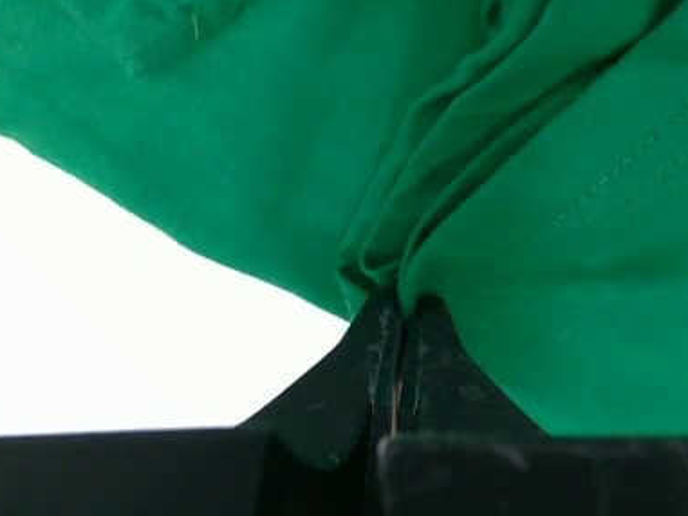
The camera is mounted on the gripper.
**Which is more close to camera, the surface at [663, 406] or the surface at [443, 406]? Reply in plain English.**
The surface at [443, 406], I think.

**Which is more close to camera, the surface at [396, 347] or the surface at [80, 56]? Reply in plain English.**
The surface at [396, 347], I think.

**Which is more close to camera, the surface at [177, 325] or the surface at [13, 13]? Reply in plain English.**
The surface at [13, 13], I think.

**Measure how far the surface at [663, 406] and the surface at [31, 401] are from each other. Reply in plain English.**
Roughly 0.154m.

**What's the straight distance from the surface at [13, 13] over to the surface at [396, 347]? Reply in plain English.**
Roughly 0.089m.

**What's the depth of the surface at [31, 401] in this frame? Reply in plain English.**
I'd say 0.192m.

**how far between the surface at [443, 406] and the surface at [177, 325]
Reply in plain English.**
approx 0.105m

